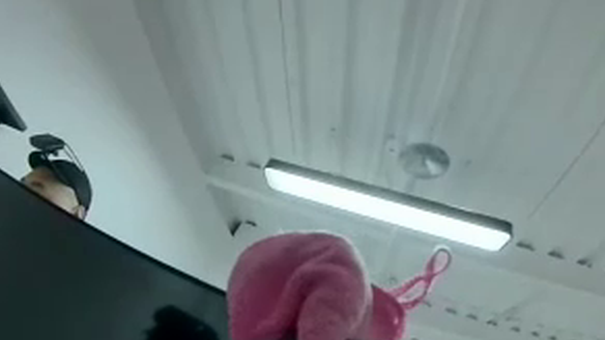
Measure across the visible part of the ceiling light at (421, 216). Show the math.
Actual size ≈ 116.1 cm
Edge pixels: (265, 175), (509, 240)
Apparent size = √((509 - 265)² + (240 - 175)²) = 253 px
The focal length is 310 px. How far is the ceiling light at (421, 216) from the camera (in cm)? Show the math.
Distance = focal length × actual size / apparent size = 310 × 116.1 / 253 = 142.3 cm
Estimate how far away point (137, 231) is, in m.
1.767
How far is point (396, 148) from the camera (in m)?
1.619
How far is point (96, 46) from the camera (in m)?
1.159
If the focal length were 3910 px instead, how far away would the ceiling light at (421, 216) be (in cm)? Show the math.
Distance = focal length × actual size / apparent size = 3910 × 116.1 / 253 = 1794.3 cm
